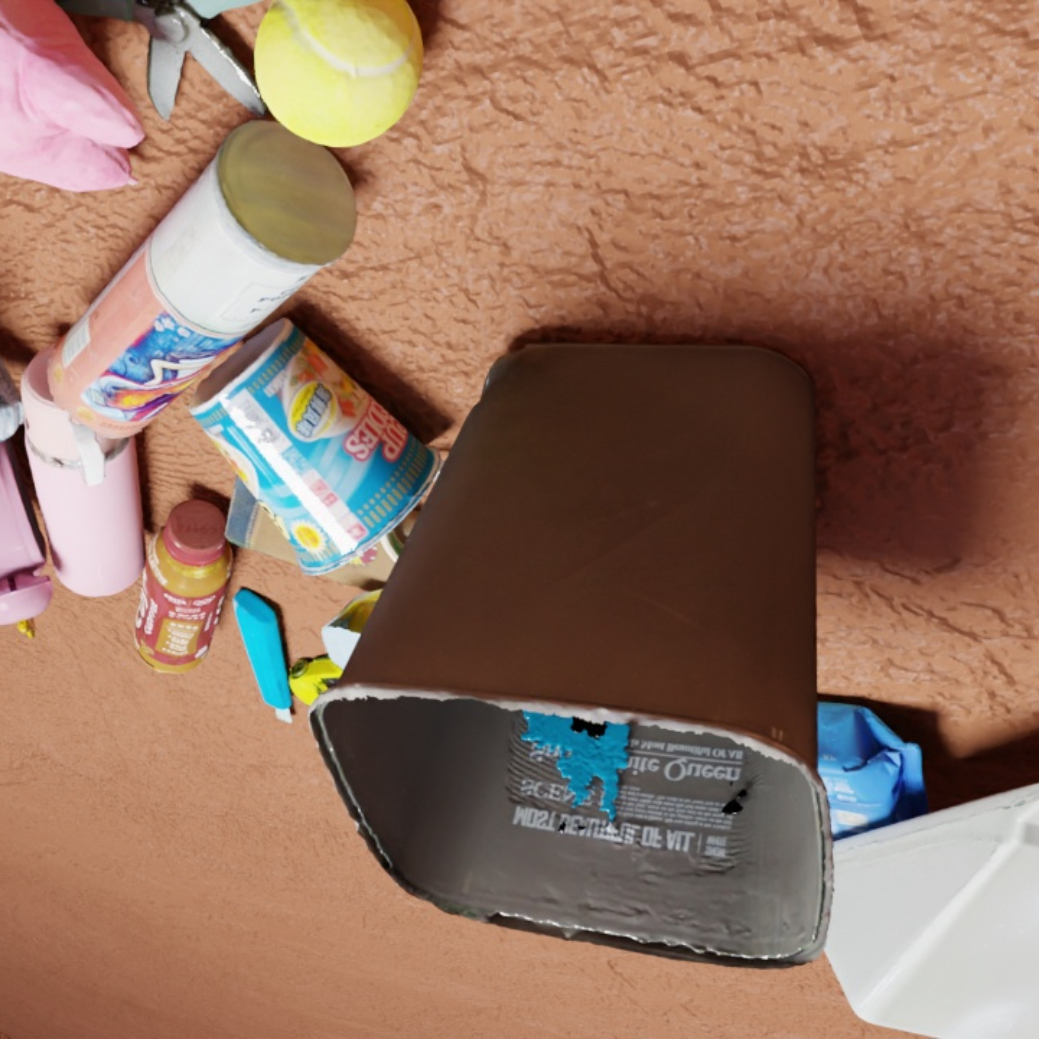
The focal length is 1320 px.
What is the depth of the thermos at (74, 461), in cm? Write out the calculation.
Edge pixels: (47, 351), (84, 597)
Real size across the line of sight ≈ 15.6 cm
Size in pixels = √((84 − 47)² + (597 − 351)²) = 249 px
Distance from the camera = focal length × real size ÷ size in pixels = 1320 × 15.6 ÷ 249 = 82.7 cm
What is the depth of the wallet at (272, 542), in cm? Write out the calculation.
Edge pixels: (227, 518), (401, 553)
Real size across the line of sight ≈ 10.8 cm
Size in pixels = √((401 − 227)² + (553 − 518)²) = 177 px
Distance from the camera = focal length × real size ÷ size in pixels = 1320 × 10.8 ÷ 177 = 80.5 cm
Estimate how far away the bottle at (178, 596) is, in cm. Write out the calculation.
Edge pixels: (200, 499), (168, 673)
Real size across the line of sight ≈ 12.2 cm
Size in pixels = √((200 − 168)² + (673 − 499)²) = 177 px
Distance from the camera = focal length × real size ÷ size in pixels = 1320 × 12.2 ÷ 177 = 91.0 cm
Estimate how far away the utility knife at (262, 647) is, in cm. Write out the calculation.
Edge pixels: (247, 588), (286, 721)
Real size across the line of sight ≈ 10.4 cm
Size in pixels = √((286 − 247)² + (721 − 588)²) = 139 px
Distance from the camera = focal length × real size ÷ size in pixels = 1320 × 10.4 ÷ 139 = 98.8 cm
